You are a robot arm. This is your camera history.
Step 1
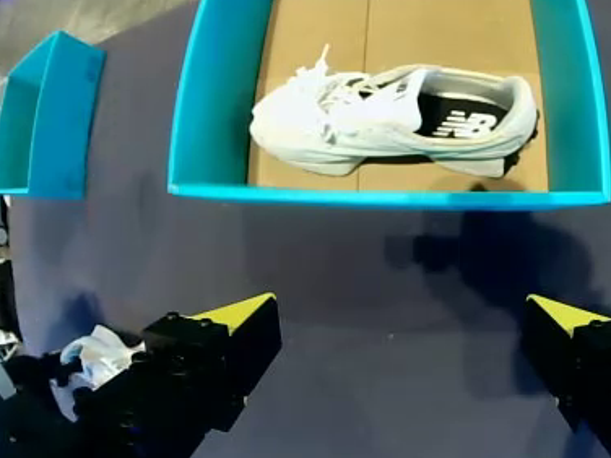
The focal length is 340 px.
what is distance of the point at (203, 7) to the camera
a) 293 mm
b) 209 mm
a
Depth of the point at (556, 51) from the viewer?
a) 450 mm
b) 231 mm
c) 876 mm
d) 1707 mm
b
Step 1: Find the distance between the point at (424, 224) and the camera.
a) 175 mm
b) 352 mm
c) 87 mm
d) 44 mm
b
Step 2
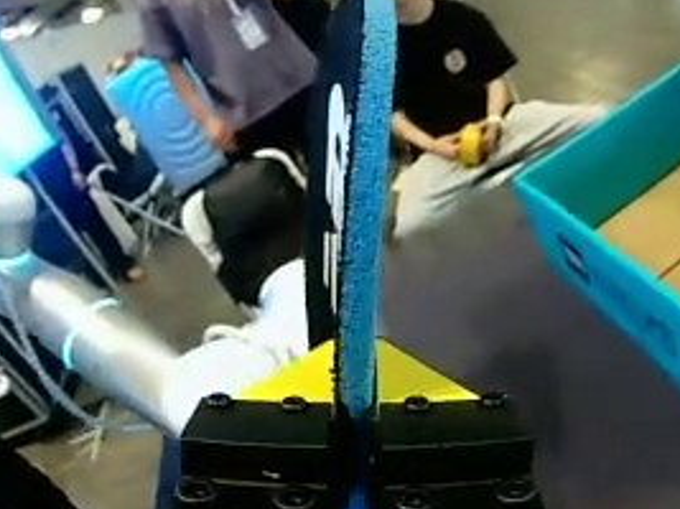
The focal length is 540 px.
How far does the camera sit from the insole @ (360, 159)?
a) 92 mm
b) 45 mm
a
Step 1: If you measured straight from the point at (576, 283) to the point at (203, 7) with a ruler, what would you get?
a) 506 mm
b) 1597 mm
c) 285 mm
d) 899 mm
a
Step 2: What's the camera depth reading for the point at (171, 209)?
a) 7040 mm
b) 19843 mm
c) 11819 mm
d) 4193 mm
d
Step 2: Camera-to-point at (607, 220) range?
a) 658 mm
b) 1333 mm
a
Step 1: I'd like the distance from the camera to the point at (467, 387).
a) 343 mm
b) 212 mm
a
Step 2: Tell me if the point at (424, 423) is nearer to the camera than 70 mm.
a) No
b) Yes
a
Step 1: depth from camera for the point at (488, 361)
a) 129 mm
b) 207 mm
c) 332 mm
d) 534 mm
c
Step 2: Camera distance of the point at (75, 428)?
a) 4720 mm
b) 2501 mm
b
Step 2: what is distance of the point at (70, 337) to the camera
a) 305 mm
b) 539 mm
b
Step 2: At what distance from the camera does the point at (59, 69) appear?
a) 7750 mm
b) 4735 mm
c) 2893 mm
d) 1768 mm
b
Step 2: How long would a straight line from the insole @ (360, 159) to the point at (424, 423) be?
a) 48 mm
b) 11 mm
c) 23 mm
a
